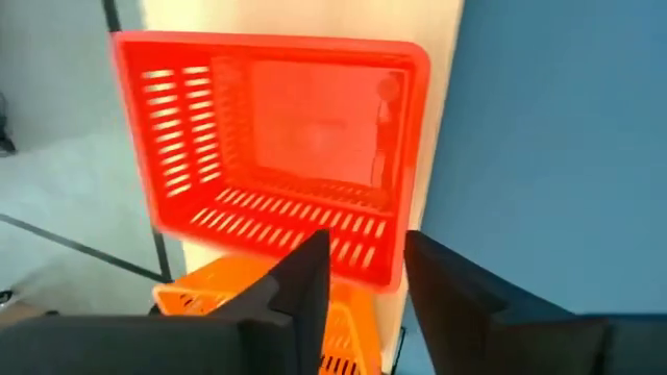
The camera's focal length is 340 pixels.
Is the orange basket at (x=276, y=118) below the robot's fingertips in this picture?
No.
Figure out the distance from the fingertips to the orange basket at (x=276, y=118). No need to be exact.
About 14 centimetres from the orange basket at (x=276, y=118).
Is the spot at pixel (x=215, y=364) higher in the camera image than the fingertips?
No.
